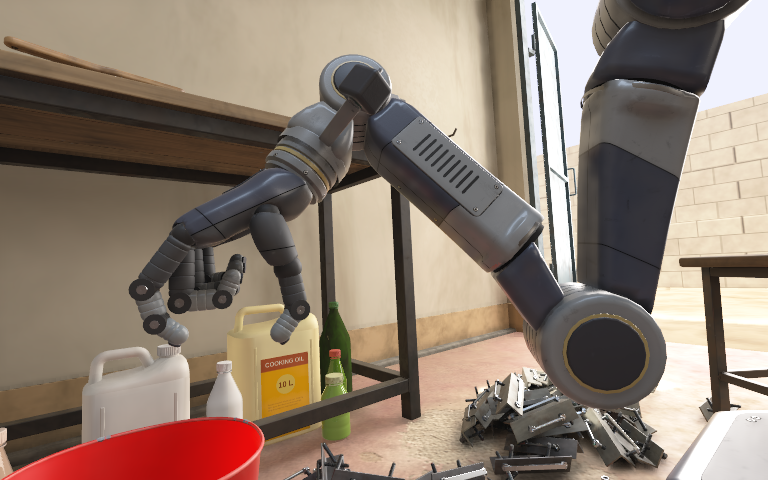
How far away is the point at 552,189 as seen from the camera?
246.2cm

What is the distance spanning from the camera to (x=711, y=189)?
14.482 feet

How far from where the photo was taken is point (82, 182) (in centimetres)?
105.5

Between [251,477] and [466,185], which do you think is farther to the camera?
[251,477]

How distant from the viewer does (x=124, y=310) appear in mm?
1091

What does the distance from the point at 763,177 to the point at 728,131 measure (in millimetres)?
630

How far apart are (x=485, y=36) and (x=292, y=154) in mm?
2558

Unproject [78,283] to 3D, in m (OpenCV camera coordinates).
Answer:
(-0.837, 0.119, 1.031)

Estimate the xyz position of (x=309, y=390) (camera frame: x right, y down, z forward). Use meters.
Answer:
(-0.198, 0.401, 1.002)

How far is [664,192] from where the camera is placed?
28.9 centimetres

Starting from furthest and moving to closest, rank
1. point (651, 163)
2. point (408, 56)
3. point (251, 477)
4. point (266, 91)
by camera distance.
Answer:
point (408, 56) > point (266, 91) > point (251, 477) > point (651, 163)

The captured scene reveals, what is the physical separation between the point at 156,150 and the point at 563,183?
2.676 meters

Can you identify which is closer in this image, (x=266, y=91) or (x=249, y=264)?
(x=249, y=264)

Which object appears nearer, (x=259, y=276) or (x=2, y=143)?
(x=2, y=143)

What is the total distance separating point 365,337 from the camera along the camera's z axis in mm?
1614

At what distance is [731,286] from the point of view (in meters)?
4.273

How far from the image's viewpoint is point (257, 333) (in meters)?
0.942

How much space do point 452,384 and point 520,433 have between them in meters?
0.547

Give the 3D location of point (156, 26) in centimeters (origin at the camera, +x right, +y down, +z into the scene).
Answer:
(-73.0, -68.5, 120.8)

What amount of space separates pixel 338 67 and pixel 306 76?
134.9 centimetres

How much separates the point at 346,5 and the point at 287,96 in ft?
1.938

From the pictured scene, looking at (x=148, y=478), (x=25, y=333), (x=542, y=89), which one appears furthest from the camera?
(x=542, y=89)

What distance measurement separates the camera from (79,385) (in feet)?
3.306
